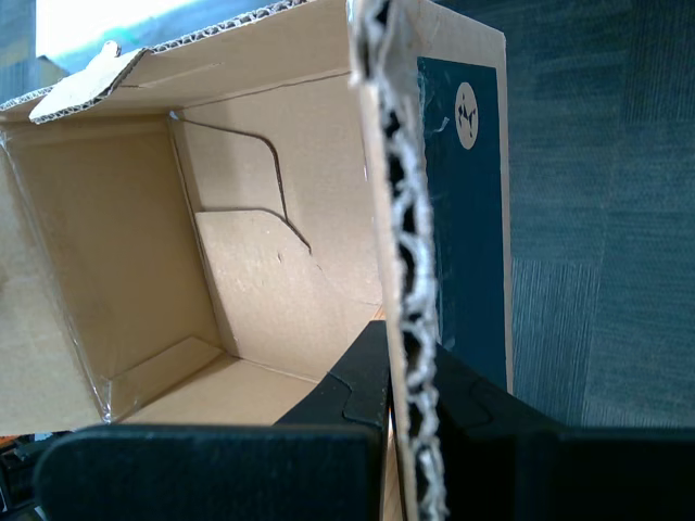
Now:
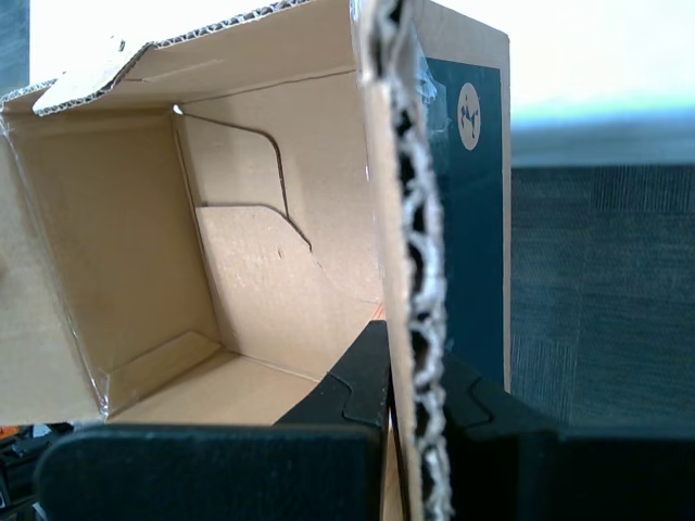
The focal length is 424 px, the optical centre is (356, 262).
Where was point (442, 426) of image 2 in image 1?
on the gripper
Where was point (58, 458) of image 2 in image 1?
on the gripper
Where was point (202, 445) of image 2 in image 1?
on the gripper
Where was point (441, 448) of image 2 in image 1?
on the gripper
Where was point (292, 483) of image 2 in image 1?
on the gripper
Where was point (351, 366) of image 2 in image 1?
on the gripper
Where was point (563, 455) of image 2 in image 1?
on the gripper
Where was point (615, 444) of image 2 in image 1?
on the gripper
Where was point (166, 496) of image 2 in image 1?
on the gripper
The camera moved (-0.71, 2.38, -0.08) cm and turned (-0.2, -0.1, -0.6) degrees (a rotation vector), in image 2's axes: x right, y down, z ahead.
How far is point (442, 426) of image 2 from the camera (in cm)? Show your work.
Same point in image 1: it moves with the camera, so can't triangulate
Depth by eye ~ 6.3 cm
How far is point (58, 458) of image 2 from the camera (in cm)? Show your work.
Same point in image 1: it moves with the camera, so can't triangulate
Depth by eye ~ 3.5 cm
